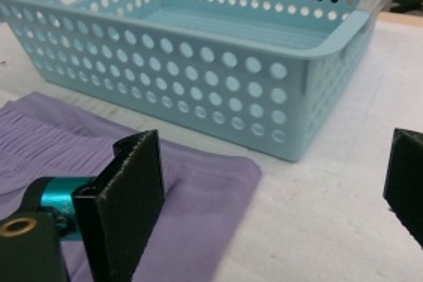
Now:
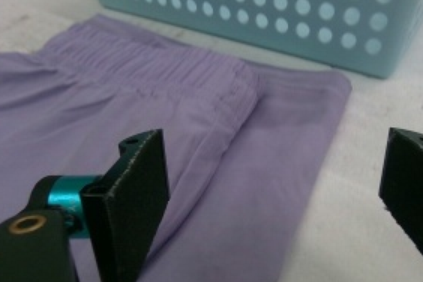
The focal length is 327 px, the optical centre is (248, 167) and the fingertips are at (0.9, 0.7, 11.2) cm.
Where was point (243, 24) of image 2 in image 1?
[169, 106]
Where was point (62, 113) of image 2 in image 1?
out of view
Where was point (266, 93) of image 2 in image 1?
[180, 178]
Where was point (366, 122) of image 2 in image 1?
[272, 207]
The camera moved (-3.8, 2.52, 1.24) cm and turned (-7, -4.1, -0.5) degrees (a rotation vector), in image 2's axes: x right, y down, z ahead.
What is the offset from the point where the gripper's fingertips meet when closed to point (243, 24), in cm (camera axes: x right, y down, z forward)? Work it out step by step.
In image 1: (169, 106)
Lens distortion: small
Corrected for the turn = (169, 106) rotated by (7, 4.1, 0.5) degrees = (192, 64)
Shift in x = 192 - 243 = -51 px
Pixels from centre = 192 - 248 = -56 px
Depth = (focal length × move right - pixels from centre × move ahead) / shift = (327 × (-3.8) - (-56) × 1.24) / (-51) = (-1242.6 - (-69.44)) / (-51) = -1173.16 / (-51) = 23.0 cm
Right of the camera = (x - centre x) × depth / focal length = (243 - 248) × 23.0 / 327 = -0.4 cm
Down from the camera = (y - centre y) × depth / focal length = (24 - 167) × 23.0 / 327 = -10.1 cm
From the fingertips = (right, down, depth) - fingertips = (-0.4, -10.1, 23.0) - (0.9, 0.7, 11.2) = (-1.3, -10.8, 11.8) cm
Between the fingers? no
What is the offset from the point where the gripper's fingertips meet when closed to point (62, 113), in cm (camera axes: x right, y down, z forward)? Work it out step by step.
In image 1: out of view, so can't triangulate
Estimated depth ≈ 18.4 cm
Right of the camera = (x - centre x) × depth / focal length = (62 - 248) × 18.4 / 327 = -10.5 cm
Down from the camera = (y - centre y) × depth / focal length = (113 - 167) × 18.4 / 327 = -3.0 cm
From the fingertips = (right, down, depth) - fingertips = (-10.5, -3.0, 18.4) - (0.9, 0.7, 11.2) = (-11.4, -3.7, 7.2) cm
Between the fingers? no
